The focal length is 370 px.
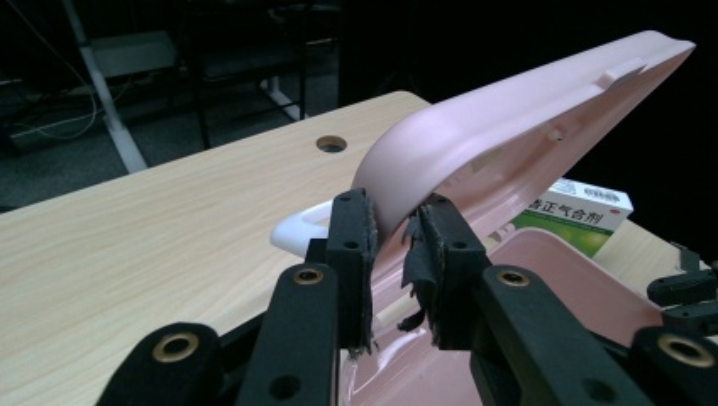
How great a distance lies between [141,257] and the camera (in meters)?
0.396

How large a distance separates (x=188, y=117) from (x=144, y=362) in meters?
1.910

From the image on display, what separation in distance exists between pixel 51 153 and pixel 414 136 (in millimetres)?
1854

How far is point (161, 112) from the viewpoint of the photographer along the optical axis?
68.82 inches

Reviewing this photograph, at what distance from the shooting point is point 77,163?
1.432 meters

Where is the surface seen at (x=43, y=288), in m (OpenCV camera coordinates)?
(-0.311, 0.084, 0.359)

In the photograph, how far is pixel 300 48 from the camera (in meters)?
1.414

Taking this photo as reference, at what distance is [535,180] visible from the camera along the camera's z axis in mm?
267

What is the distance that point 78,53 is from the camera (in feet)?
5.403

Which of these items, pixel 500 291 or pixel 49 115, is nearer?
pixel 500 291

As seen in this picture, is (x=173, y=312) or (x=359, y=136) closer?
(x=173, y=312)

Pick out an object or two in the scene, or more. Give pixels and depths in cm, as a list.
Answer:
- lid (508, 127): 10.6 cm

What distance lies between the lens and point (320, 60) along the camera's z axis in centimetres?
243.0

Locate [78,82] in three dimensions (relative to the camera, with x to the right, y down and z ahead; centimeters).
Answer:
(-131.2, -56.8, 170.5)

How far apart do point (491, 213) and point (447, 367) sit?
16.1cm

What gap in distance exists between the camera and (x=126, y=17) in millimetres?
1651

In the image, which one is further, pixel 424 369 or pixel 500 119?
pixel 424 369
